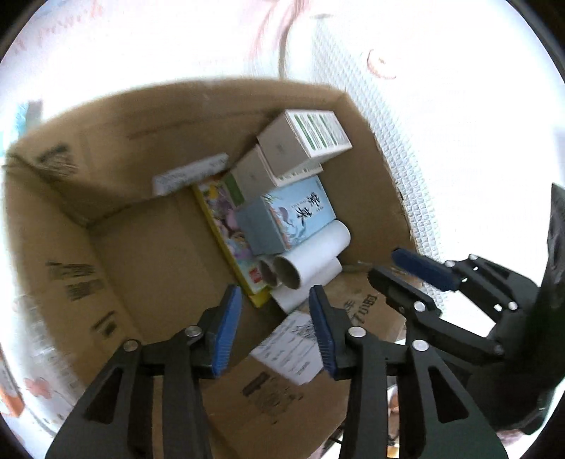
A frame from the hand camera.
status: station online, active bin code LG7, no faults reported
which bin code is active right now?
LG7
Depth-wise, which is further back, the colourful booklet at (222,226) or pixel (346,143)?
colourful booklet at (222,226)
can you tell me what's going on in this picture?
a black gripper with blue-tipped fingers is reaching over an open brown box that holds a few small boxes, white rolls and a colourful flat item with a yellow edge.
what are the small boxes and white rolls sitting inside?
a big open brown box
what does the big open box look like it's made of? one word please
cardboard
